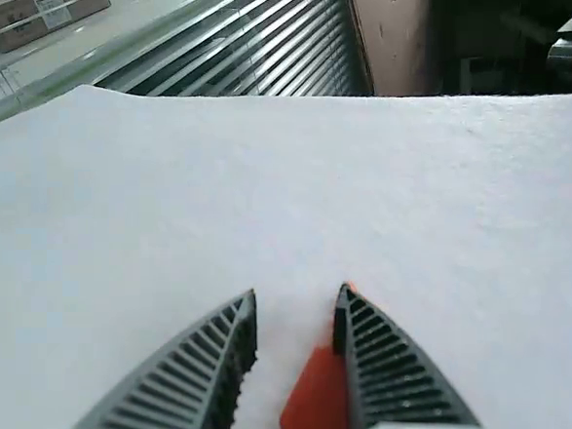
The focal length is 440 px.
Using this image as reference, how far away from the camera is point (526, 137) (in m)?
0.215

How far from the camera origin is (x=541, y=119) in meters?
0.225

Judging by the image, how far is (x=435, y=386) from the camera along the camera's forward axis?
9.2 cm

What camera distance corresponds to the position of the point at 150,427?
0.083 meters

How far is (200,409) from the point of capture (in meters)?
0.088

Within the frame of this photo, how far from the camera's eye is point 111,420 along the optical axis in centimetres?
8.4
